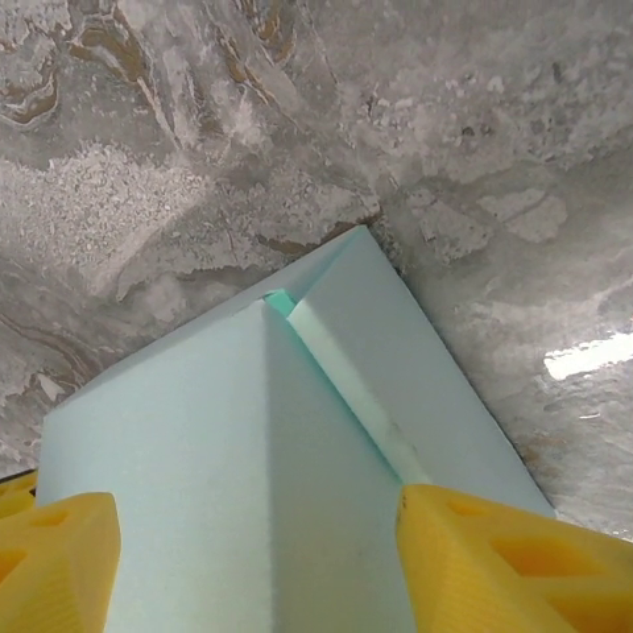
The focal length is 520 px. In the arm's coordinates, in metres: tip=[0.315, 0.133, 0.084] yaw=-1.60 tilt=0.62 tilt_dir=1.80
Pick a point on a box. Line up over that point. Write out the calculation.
Box: at (249, 435)
Spot straight below the gripper: (279, 482)
Offset right in the image ≈ -0.009 m
Offset up in the image ≈ 0.005 m
Image right, in the arm's axes = (cos(yaw), sin(yaw)) = (cos(-1.60), sin(-1.60)) = (-0.029, -1.000)
Image up, in the arm's axes = (-sin(yaw), cos(yaw)) = (1.000, -0.029)
Move = offset right * image right + offset up * image up = -0.009 * (-0.029, -1.000) + 0.005 * (1.000, -0.029) = (0.005, 0.009) m
New position = tip + move = (0.315, 0.133) + (0.005, 0.009) = (0.320, 0.142) m
Length of the move = sqrt(0.005^2 + 0.009^2) = 0.010 m
Lined up before moving (within 0.02 m)? 0.010 < 0.02, so yes
